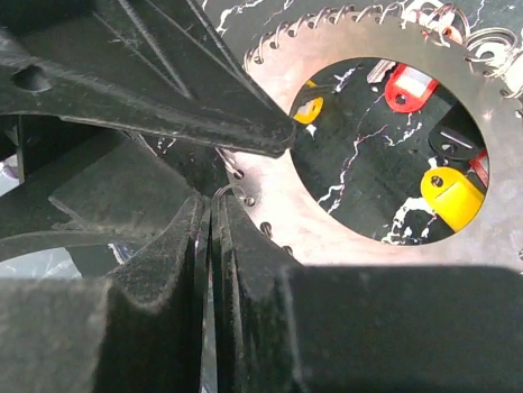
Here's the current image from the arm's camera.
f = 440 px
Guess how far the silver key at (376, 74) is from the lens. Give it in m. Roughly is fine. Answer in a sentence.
It's roughly 0.24 m from the lens.
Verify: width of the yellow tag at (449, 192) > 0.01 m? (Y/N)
Y
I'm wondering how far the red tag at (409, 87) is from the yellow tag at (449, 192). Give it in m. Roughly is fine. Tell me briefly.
roughly 0.06 m
